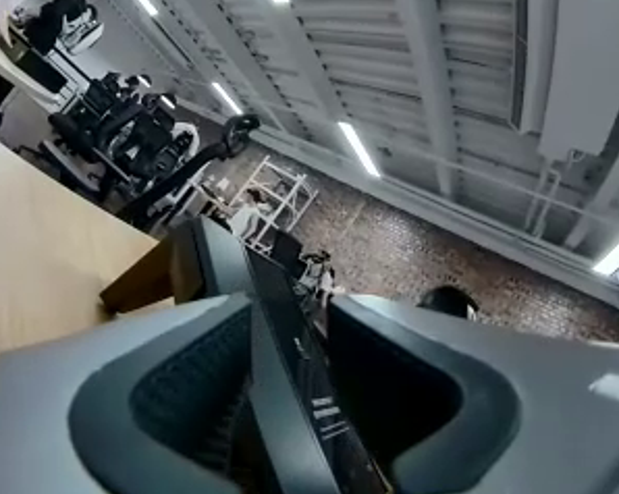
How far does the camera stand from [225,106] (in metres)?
5.047

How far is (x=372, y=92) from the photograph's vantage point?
358.1cm

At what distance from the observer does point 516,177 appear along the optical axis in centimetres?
338.3

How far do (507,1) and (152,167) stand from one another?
3.893 meters

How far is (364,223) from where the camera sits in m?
4.960

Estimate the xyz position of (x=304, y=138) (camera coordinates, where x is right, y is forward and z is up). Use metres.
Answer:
(-0.081, 5.244, 1.895)

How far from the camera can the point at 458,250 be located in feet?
14.381

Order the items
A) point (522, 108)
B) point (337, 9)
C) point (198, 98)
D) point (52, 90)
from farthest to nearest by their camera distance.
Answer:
point (198, 98)
point (337, 9)
point (522, 108)
point (52, 90)

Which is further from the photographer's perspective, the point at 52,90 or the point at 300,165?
the point at 300,165

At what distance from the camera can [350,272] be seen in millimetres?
4742

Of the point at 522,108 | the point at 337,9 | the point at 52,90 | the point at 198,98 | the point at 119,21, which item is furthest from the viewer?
the point at 198,98

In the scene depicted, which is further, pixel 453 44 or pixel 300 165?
pixel 300 165

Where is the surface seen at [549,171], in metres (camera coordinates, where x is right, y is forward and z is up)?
(2.171, 2.410, 0.543)

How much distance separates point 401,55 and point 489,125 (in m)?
1.206

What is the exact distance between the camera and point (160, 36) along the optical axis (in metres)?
3.897

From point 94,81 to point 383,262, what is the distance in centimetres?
502.5

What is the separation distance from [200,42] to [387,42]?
336.0 centimetres

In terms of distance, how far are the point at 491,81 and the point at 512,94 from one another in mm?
491

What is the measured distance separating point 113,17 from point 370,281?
567.6 cm

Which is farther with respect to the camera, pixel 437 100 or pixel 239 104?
pixel 239 104

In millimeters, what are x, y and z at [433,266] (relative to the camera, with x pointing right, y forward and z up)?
(1735, 4420, -329)

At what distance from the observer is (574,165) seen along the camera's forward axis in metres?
2.519

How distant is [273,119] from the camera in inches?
200.00
